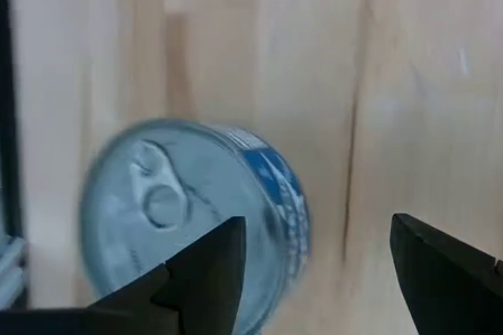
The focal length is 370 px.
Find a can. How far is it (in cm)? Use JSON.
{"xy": [184, 175], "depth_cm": 12.0}
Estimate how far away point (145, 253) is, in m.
0.13
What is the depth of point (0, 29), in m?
0.19
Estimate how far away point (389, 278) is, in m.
0.13
